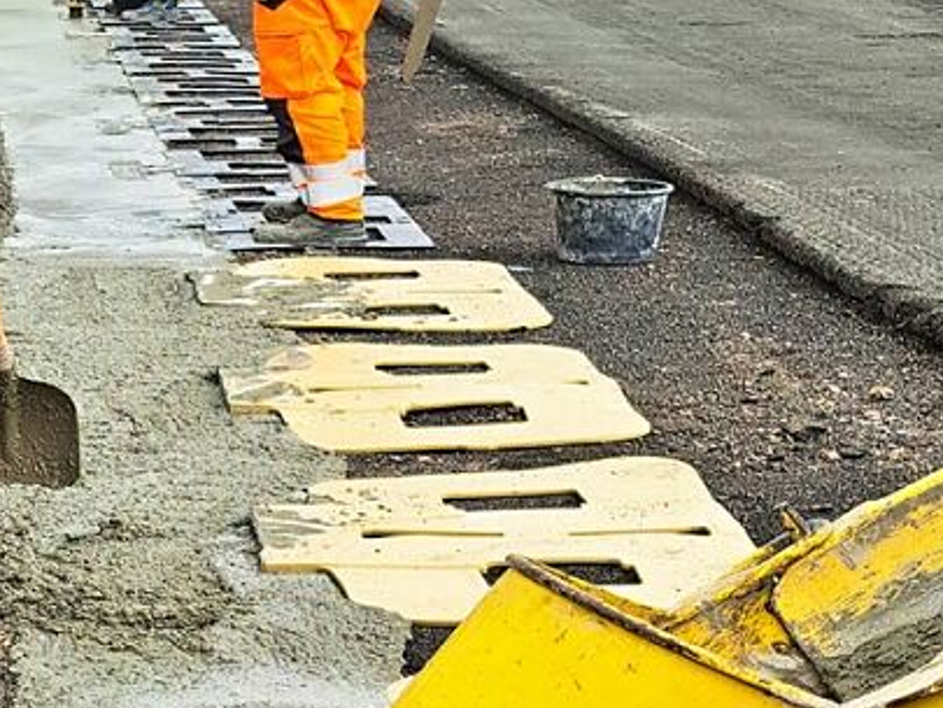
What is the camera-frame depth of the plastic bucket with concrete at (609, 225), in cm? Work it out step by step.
Edges: (547, 192), (673, 192)
True size parallel to the image plane ≈ 35.9 cm
Size in pixels = 673 - 547 = 126 px
Focal length ≈ 2670 px
Depth = focal length · true size / size in pixels = 2670 · 35.9 / 126 = 760.7 cm
